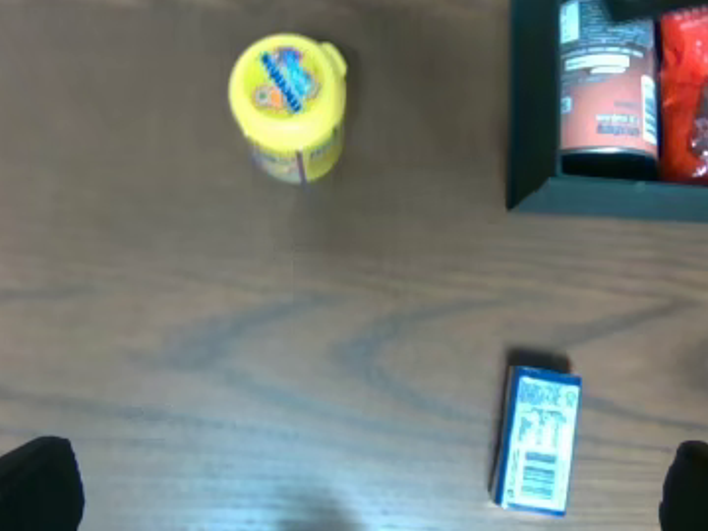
**Question:** how far away is the point at [514, 423] from the camera in this shot
Give it in millimeters. Tell me briefly.
**Answer:** About 353mm.

**Question:** i need the depth for the point at [533, 238]
Give it in millimeters. Tell me briefly.
**Answer:** 389mm, roughly.

**Question:** Compute the norm of the vector from the point at [681, 150] to the point at [514, 423]. Give it in millimeters. Tell me briefly.
**Answer:** My estimate is 186mm.

**Question:** what depth is the point at [618, 264] at
Give it in millimeters. Tell me briefly.
**Answer:** I'd say 388mm.

**Question:** How far does the camera sit from the point at [579, 73] (millimeters)? Tell me briefly.
**Answer:** Its depth is about 332mm.

**Question:** Please report the distance between the lens and the point at [390, 354]. Give it in millimeters. Tell me briefly.
**Answer:** 378mm.

**Question:** dist the point at [618, 264] to the point at [533, 238] (millimeters)? Tell me briefly.
**Answer:** ~54mm

